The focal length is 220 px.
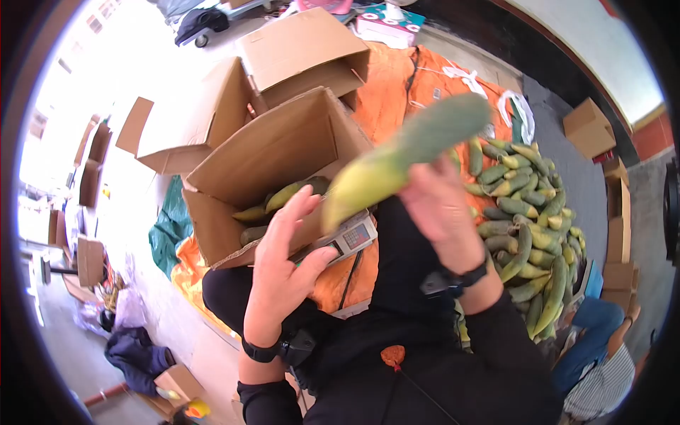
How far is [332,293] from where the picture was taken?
73.4 centimetres

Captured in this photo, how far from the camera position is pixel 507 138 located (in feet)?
2.847

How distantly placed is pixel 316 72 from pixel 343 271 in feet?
2.411

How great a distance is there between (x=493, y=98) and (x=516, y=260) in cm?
91.9

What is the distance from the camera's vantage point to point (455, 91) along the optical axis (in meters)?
0.918

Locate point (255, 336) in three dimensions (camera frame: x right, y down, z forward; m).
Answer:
(-0.112, 0.146, 0.209)

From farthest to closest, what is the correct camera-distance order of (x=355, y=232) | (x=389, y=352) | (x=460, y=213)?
(x=355, y=232) > (x=389, y=352) > (x=460, y=213)

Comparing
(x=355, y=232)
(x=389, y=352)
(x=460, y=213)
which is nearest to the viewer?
(x=460, y=213)

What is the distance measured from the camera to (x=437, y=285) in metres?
0.248

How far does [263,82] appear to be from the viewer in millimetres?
477

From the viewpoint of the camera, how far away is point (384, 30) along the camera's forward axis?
0.901m

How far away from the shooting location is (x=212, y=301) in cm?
34.3

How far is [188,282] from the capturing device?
2.449ft

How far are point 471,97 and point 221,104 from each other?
0.596 meters

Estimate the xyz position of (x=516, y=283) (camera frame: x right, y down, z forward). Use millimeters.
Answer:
(619, 266, 609)

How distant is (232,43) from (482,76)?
5.245 ft

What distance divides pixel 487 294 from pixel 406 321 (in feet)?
0.569

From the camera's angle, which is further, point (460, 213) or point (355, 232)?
point (355, 232)

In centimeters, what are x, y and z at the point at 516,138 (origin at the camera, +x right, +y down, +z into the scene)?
(88.0, -39.5, 86.1)

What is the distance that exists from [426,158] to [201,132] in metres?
0.533

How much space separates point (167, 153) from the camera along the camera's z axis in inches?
23.39

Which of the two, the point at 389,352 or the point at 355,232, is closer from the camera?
the point at 389,352
